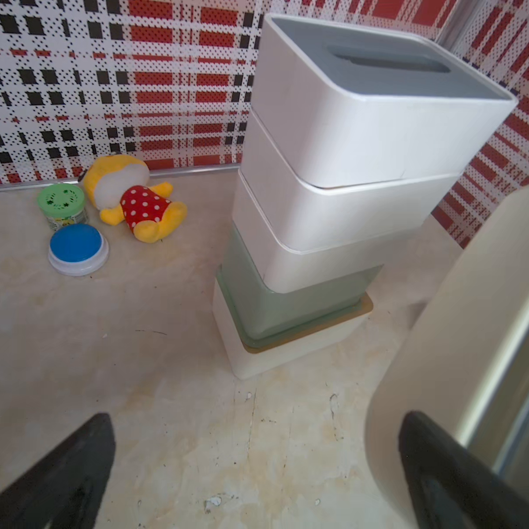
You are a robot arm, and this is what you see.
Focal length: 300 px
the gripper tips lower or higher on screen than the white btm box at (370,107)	lower
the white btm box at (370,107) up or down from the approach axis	up
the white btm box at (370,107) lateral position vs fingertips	right 2.6 inches
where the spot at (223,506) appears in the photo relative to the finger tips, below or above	below
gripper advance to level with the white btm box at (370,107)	5.0 inches
